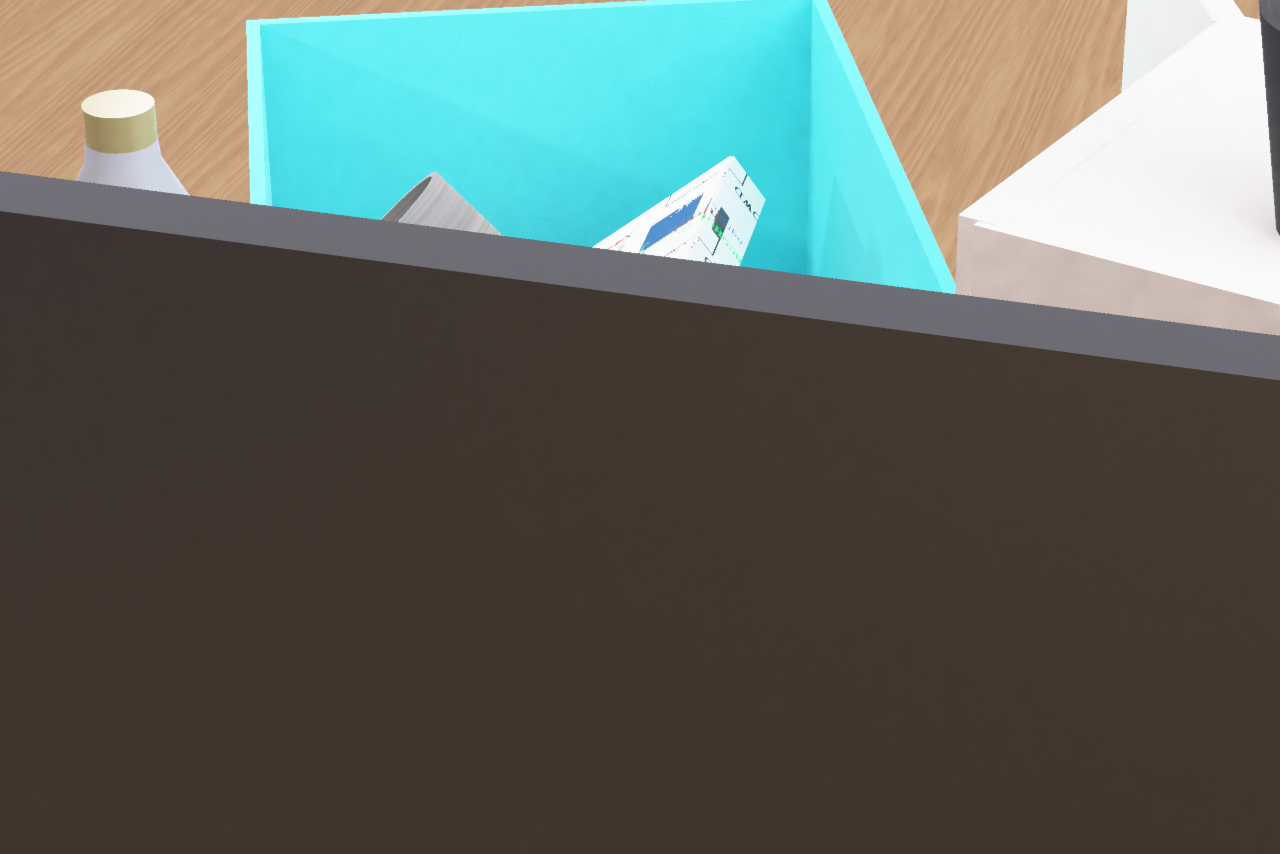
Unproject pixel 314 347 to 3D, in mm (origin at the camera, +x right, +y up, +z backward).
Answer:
(-73, 18, -728)

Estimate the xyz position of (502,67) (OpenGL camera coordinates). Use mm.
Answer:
(-72, 187, -1681)

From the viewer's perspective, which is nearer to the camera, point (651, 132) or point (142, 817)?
point (142, 817)

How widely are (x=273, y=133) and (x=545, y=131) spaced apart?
5.61 inches

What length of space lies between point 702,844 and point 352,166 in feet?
3.217

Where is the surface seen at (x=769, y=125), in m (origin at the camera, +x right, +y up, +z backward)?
(0.069, 0.160, -1.714)

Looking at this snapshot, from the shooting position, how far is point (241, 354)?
2.410ft

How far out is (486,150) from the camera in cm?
170.3

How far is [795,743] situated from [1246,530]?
0.398 ft

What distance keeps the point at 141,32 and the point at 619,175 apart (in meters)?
2.426

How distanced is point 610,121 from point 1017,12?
2451 mm

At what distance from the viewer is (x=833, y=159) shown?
1646 mm

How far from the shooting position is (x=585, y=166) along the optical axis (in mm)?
1714

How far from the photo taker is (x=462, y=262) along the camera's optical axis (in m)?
0.711

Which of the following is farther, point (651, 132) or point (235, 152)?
point (235, 152)

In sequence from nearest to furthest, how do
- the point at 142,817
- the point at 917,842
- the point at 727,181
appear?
the point at 917,842 → the point at 142,817 → the point at 727,181

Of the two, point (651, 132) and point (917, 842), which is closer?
point (917, 842)

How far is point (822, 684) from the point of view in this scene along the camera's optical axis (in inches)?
28.70

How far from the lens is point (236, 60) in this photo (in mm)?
3956

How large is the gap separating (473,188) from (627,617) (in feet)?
3.261

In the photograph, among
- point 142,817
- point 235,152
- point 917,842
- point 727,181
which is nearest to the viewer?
point 917,842

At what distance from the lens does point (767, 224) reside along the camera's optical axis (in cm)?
174.2

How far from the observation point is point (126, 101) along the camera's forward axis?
1.336m
